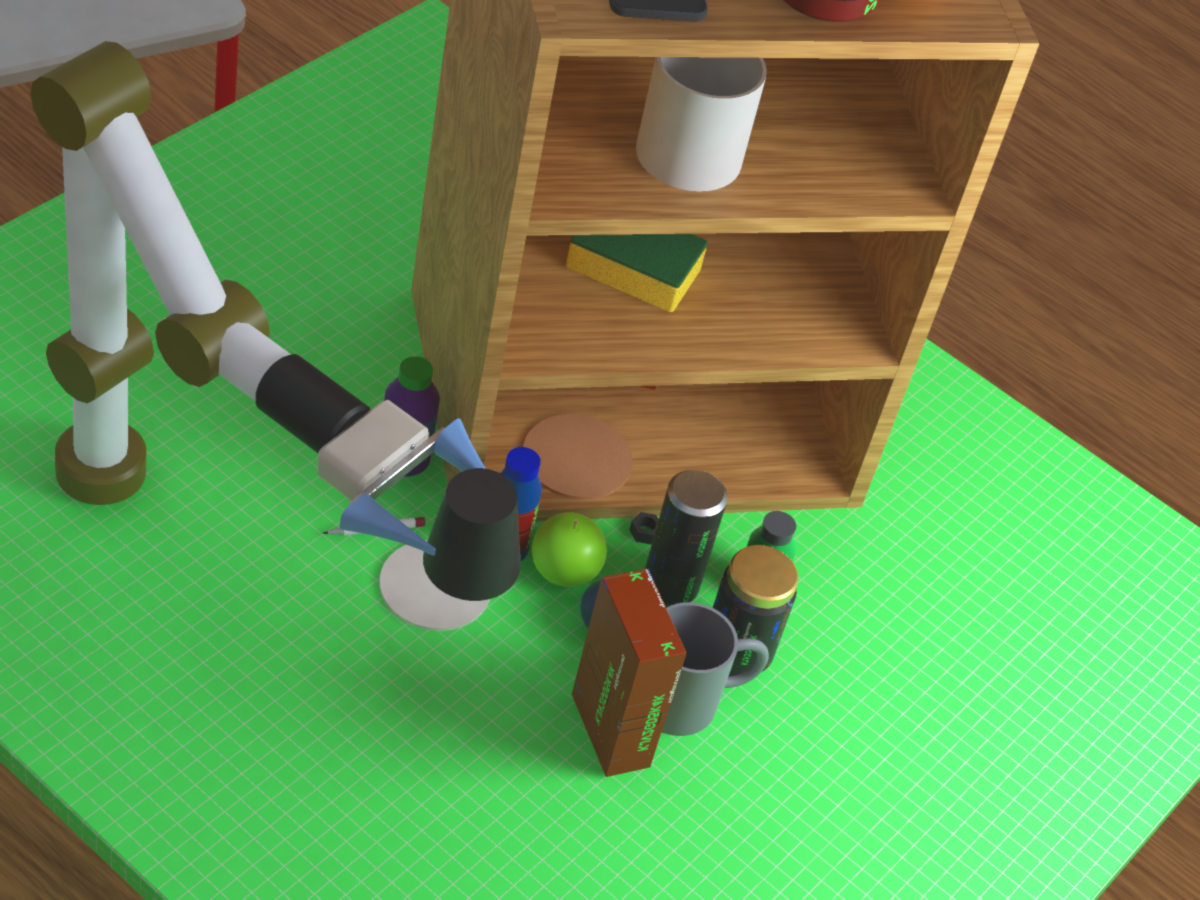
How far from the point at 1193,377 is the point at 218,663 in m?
2.031

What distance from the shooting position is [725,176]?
180.5cm

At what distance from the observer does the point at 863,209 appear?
5.982 feet

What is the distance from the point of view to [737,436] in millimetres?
2129

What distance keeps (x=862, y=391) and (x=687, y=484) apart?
235mm

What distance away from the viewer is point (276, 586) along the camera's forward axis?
1.940 meters

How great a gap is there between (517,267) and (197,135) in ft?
2.179

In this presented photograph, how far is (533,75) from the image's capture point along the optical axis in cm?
164.1

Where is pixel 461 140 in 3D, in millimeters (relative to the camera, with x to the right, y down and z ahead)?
(-120, -269, 1926)

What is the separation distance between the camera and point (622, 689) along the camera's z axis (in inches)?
70.41

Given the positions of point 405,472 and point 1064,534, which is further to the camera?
point 1064,534

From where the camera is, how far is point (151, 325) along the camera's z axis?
6.969 ft

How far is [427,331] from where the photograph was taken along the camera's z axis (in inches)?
83.80

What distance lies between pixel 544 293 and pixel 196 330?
1.187ft

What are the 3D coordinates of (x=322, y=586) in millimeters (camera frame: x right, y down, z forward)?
(-244, 120, 1948)

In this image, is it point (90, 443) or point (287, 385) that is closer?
point (287, 385)

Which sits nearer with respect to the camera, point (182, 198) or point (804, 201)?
point (804, 201)
